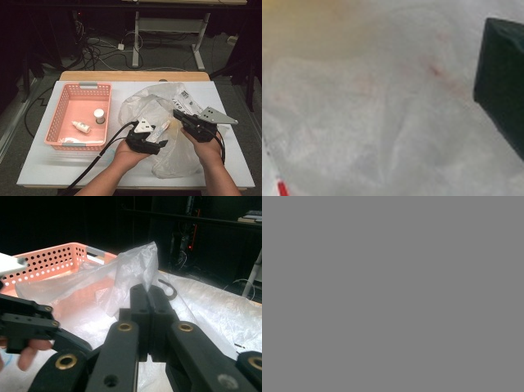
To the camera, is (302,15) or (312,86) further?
(302,15)

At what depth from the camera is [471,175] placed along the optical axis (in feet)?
0.623

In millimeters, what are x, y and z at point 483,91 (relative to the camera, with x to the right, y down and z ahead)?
(25, -2, 115)

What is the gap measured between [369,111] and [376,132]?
1.2cm

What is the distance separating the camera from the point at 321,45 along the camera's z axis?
20.6 centimetres

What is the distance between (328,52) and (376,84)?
31 mm

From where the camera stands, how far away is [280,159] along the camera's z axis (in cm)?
16.5

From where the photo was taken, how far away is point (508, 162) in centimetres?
19.9

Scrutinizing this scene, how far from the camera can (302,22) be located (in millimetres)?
211

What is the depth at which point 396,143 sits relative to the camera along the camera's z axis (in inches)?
7.37

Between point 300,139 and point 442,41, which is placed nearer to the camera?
point 300,139

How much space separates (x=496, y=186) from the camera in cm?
19.0

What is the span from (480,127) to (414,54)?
53mm

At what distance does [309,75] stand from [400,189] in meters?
0.070

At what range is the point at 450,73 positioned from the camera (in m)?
0.221

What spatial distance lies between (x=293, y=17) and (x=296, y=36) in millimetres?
16

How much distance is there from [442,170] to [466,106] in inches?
1.60

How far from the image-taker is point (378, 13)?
23.3cm

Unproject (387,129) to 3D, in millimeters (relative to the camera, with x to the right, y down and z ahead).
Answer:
(-3, 15, 190)

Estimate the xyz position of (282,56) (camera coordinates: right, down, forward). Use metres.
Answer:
(-0.057, -0.022, 0.193)
